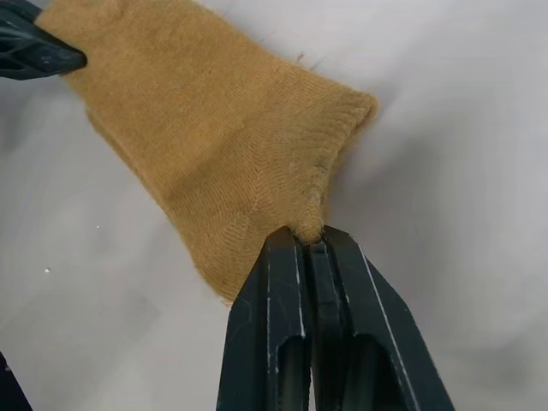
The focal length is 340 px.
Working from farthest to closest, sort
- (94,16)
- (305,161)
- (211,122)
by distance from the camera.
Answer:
(94,16) > (211,122) > (305,161)

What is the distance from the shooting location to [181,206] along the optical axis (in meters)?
0.128

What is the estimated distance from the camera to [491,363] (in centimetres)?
10.4

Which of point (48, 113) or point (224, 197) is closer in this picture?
point (224, 197)

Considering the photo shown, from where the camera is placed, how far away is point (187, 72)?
0.149 meters

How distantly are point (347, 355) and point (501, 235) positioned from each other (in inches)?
3.44

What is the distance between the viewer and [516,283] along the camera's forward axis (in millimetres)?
109

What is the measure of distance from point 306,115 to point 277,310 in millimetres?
75

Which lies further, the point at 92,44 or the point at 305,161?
the point at 92,44

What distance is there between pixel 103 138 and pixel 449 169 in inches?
6.84

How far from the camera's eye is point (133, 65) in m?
0.157

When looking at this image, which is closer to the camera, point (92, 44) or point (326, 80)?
point (326, 80)

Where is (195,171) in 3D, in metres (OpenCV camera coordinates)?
(-0.029, -0.013, 0.131)

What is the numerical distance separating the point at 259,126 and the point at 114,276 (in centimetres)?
10.3

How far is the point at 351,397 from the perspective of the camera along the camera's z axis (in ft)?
0.201

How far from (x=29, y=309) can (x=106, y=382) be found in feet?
0.208

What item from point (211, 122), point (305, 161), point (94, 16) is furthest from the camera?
point (94, 16)

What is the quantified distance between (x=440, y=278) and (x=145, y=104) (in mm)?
139

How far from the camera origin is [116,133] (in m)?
0.154

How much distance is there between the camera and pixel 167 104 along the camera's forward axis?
147 millimetres

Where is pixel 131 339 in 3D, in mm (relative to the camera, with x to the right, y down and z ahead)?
(-62, 60, 151)

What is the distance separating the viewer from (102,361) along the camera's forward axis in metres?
0.153

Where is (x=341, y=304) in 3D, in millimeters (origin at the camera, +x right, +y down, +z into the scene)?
(14, 19, 64)
